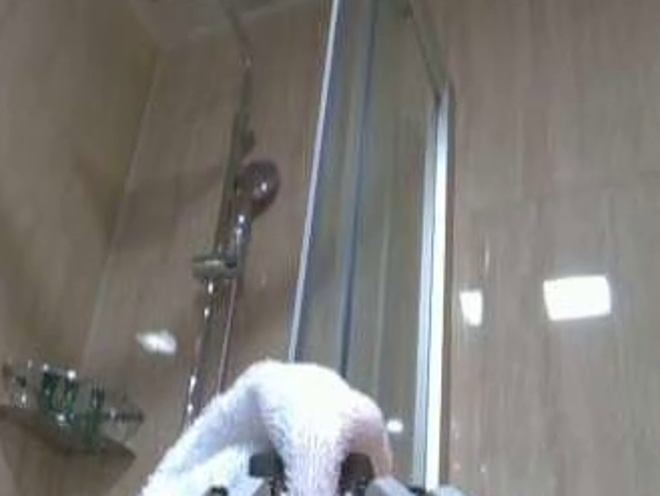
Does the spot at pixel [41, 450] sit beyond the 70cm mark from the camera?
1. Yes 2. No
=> 1.
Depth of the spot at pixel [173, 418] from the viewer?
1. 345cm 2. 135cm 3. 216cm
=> 2.
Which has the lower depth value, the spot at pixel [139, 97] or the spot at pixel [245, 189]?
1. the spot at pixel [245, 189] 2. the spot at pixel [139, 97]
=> 1.
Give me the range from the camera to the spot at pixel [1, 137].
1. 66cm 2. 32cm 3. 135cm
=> 3.
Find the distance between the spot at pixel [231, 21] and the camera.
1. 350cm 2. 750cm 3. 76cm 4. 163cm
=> 4.
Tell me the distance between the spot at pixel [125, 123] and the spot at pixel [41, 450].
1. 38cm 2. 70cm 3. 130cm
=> 2.
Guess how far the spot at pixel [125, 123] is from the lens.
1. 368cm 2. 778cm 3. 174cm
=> 3.
